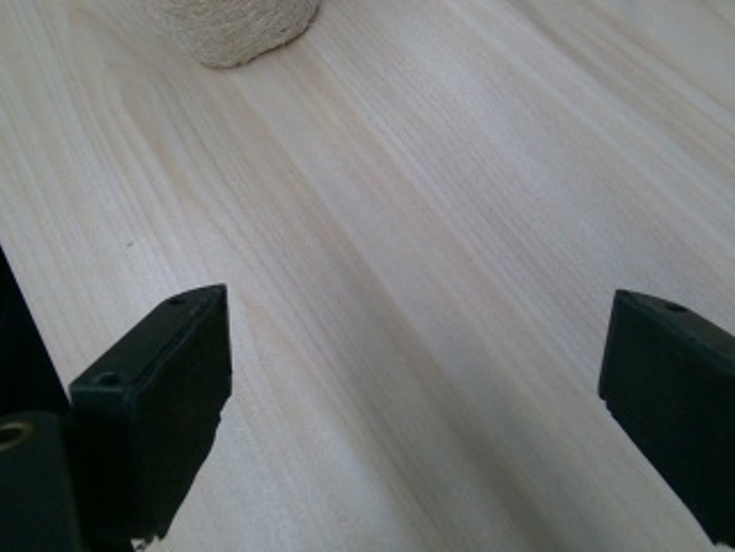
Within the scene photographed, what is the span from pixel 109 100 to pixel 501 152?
0.501 feet

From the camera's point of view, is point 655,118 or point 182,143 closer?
point 655,118

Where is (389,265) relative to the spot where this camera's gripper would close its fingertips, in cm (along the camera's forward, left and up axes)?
(4.8, 0.2, 1.0)

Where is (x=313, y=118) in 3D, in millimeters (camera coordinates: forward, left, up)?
(179, 19, 56)

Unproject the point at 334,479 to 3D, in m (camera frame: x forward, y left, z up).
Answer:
(0.146, 0.010, -0.060)

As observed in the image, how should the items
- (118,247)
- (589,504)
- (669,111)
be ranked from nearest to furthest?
(589,504), (669,111), (118,247)

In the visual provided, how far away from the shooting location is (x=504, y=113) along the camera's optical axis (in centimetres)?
16.7

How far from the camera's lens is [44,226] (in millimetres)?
186

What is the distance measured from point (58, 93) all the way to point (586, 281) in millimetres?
212

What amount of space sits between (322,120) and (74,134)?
10.1cm

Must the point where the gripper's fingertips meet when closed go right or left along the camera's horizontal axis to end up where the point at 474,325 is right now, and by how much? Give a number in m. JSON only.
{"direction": "right", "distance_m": 0.024}

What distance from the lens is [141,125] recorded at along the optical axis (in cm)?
19.0

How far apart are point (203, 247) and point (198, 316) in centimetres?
9.5

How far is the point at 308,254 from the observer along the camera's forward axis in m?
0.166

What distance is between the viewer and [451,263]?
0.157 metres

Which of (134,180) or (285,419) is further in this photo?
(134,180)

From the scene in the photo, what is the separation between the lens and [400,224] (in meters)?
0.163

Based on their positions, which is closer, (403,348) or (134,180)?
(403,348)

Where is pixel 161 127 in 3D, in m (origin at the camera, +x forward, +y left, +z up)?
(0.188, 0.078, 0.056)

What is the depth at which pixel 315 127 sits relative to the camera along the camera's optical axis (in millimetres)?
178

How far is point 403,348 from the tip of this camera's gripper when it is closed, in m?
0.043

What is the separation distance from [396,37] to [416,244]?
0.080 metres

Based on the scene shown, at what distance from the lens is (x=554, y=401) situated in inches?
5.59

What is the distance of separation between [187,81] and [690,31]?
17.9 cm

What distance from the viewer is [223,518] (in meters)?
0.148

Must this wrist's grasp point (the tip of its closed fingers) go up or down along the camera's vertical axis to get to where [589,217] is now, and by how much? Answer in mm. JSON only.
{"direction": "up", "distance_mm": 25}

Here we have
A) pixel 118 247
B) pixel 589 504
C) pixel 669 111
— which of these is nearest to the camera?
pixel 589 504
